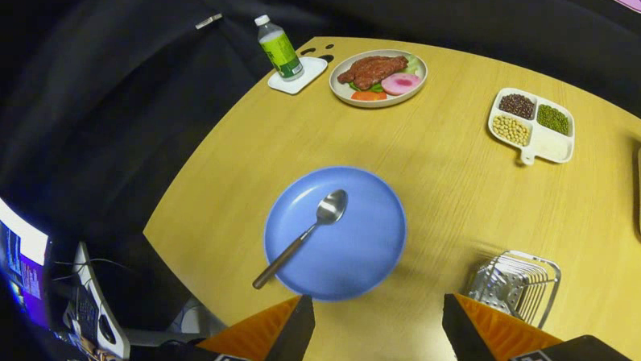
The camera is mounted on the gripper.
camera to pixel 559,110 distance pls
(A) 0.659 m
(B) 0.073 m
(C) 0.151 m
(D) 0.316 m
(D) 0.316 m
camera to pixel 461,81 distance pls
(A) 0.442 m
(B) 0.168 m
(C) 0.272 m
(A) 0.442 m
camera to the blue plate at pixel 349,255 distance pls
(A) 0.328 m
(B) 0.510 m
(A) 0.328 m
